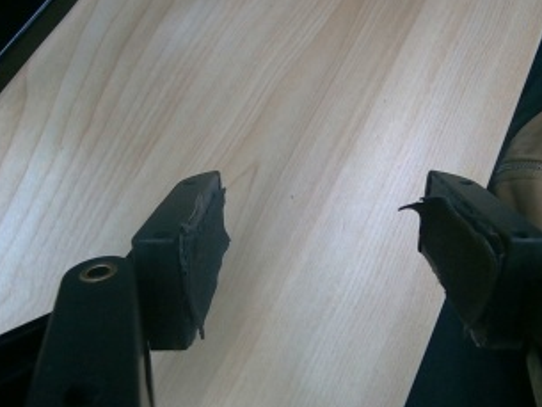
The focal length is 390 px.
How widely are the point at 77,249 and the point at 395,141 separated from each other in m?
0.175

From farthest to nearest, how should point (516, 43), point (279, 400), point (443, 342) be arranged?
point (443, 342), point (516, 43), point (279, 400)

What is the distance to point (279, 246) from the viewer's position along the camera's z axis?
0.198m

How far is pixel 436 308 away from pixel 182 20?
0.210m

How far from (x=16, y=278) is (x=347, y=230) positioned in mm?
159

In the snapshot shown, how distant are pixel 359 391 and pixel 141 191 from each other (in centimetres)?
14.8

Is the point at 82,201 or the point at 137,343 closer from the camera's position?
the point at 137,343

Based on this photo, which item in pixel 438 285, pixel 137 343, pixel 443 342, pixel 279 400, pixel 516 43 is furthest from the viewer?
pixel 443 342

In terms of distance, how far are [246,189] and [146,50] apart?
9.1 centimetres

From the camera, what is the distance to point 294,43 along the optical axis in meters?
0.221

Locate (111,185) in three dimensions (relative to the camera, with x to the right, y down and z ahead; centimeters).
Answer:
(-7.8, -0.9, 19.4)

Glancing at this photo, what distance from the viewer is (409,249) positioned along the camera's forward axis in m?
0.207

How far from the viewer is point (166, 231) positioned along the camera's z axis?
79mm

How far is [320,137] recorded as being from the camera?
212 millimetres

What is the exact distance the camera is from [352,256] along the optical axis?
0.662 feet

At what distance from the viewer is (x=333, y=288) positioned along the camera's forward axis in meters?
0.197

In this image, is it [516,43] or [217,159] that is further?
[516,43]

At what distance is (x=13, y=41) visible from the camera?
190 mm

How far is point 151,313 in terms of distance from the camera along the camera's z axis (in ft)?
0.262

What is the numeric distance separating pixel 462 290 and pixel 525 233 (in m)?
0.020

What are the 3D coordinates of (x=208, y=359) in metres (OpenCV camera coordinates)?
(-0.029, 0.074, 0.184)

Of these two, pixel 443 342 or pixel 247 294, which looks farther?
pixel 443 342

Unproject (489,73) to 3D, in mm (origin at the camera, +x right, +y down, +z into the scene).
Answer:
(139, -83, 236)
